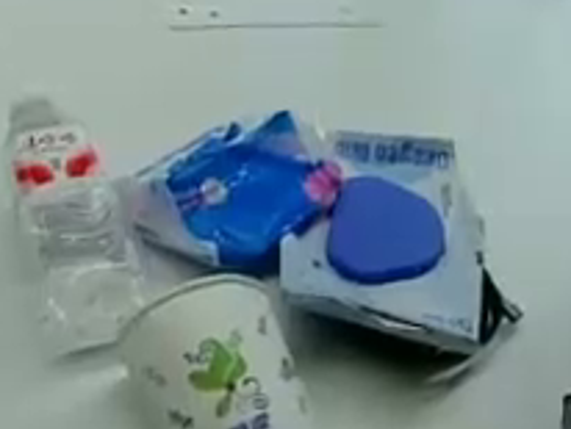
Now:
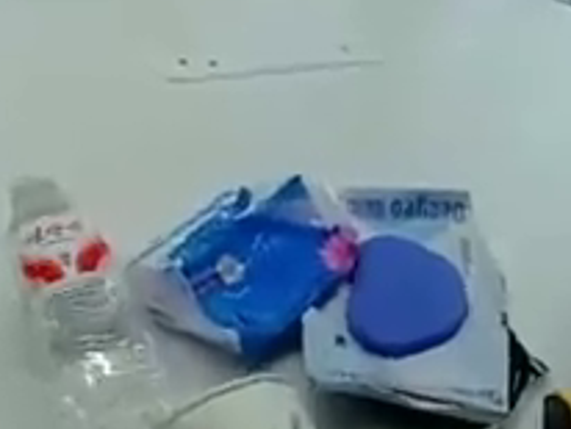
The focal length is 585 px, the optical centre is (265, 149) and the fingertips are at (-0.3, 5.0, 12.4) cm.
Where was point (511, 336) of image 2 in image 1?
[485, 275]
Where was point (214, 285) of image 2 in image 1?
[197, 204]
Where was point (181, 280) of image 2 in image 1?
[166, 196]
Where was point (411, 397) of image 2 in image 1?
[381, 317]
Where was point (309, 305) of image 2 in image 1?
[288, 231]
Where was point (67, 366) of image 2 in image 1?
[53, 269]
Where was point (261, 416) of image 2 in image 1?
[227, 314]
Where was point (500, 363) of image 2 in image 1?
[472, 298]
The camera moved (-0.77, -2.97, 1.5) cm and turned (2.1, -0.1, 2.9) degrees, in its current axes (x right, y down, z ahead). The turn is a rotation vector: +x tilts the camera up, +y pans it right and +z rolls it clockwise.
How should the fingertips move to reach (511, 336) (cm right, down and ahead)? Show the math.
Same point in image 1: (485, 275)
Lens distortion: too large to triangulate
Depth: about 32.7 cm
Right of the camera: about 15.3 cm
Down from the camera: about 11.6 cm
From the fingertips = (right, down, depth) - fingertips = (15.3, 11.6, 32.7) - (-0.3, 5.0, 12.4) = (15.6, 6.6, 20.3) cm
Between the fingers? no
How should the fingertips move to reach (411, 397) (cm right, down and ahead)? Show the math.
Same point in image 1: (381, 317)
Lens distortion: too large to triangulate
Depth: about 25.3 cm
Right of the camera: about 6.9 cm
Down from the camera: about 11.7 cm
From the fingertips = (right, down, depth) - fingertips = (6.9, 11.7, 25.3) - (-0.3, 5.0, 12.4) = (7.2, 6.7, 12.9) cm
Between the fingers? no
